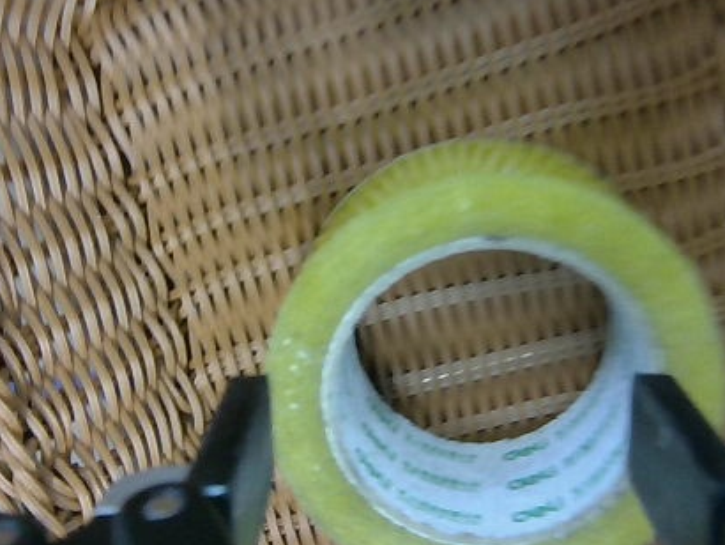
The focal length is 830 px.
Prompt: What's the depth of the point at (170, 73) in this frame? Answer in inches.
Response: 9.4 inches

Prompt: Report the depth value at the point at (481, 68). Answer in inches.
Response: 9.0 inches

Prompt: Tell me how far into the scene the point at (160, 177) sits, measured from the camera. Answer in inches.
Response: 9.8 inches

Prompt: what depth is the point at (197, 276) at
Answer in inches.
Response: 10.2 inches

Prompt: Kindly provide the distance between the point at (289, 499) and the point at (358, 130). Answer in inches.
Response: 4.9 inches

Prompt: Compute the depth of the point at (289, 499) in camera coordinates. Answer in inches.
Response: 11.0 inches

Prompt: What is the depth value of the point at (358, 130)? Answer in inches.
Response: 9.4 inches

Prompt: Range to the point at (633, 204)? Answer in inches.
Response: 9.4 inches

